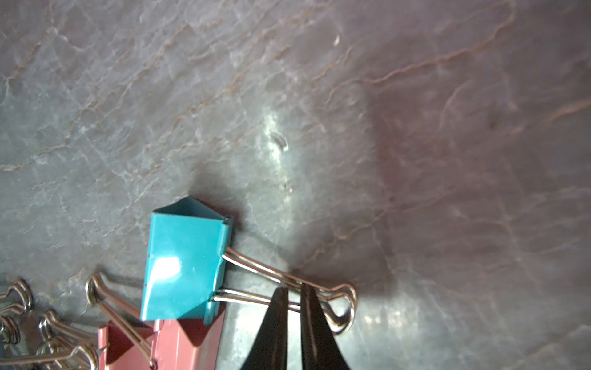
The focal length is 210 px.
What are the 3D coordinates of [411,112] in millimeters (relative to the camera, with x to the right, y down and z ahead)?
(48, -26, 83)

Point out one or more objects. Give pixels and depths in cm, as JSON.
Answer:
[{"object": "teal folded-metal binder clip", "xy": [181, 263], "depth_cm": 9.5}, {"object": "grey marbled counter", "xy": [416, 128], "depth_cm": 8.3}, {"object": "pink binder clip", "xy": [186, 348], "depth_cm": 9.8}]

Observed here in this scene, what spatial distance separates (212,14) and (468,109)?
0.377ft

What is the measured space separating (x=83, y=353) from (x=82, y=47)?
18.4cm

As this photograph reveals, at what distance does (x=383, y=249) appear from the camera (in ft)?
0.30

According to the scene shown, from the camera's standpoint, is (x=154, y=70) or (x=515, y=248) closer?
(x=515, y=248)

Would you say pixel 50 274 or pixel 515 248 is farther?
pixel 50 274

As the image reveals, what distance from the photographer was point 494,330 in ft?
0.28

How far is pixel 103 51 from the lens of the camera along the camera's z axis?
11.3 cm

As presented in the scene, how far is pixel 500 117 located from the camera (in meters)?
0.08

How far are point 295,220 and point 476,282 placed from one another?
0.258ft

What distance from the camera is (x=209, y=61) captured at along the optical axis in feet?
0.33

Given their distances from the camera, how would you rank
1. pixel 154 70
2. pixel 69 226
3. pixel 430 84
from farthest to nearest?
pixel 69 226 → pixel 154 70 → pixel 430 84

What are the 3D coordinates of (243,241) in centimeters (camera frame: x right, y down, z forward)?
(-2.5, 2.9, 10.8)

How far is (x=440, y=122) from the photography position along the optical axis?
0.08 m

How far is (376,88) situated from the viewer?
8.4cm

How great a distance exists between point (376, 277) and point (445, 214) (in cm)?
3.8

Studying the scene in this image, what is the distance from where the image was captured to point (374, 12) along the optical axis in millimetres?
81
